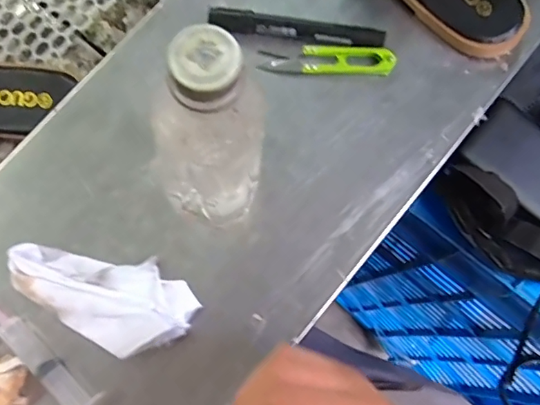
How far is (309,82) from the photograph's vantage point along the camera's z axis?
1.269 feet

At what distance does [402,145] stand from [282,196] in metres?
0.097

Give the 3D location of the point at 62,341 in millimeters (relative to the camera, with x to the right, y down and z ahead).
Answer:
(-144, 97, 334)

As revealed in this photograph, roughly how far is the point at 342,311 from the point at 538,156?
68.6cm

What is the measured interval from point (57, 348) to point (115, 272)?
0.067m

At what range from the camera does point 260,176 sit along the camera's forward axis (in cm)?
36.5

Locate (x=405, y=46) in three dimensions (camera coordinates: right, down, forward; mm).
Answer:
(103, -120, 404)

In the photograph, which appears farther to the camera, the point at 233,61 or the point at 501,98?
the point at 501,98

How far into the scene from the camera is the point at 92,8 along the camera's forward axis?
41.9 cm

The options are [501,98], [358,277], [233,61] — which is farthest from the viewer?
[358,277]

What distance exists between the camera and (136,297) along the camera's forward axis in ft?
1.079

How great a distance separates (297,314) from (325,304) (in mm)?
21

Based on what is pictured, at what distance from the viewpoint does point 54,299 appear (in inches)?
12.77

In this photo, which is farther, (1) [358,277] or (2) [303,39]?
(1) [358,277]

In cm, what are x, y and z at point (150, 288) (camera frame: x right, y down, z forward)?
(-8.2, 5.9, 33.4)

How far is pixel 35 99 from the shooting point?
1.236 ft

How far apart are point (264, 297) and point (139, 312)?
8.6 cm

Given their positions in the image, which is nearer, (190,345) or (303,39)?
(190,345)

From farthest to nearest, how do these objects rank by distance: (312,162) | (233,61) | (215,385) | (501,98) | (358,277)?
1. (358,277)
2. (501,98)
3. (312,162)
4. (215,385)
5. (233,61)

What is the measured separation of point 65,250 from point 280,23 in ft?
0.751

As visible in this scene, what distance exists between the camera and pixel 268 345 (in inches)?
13.34

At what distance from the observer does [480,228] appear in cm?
46.0

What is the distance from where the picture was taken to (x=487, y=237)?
18.17 inches
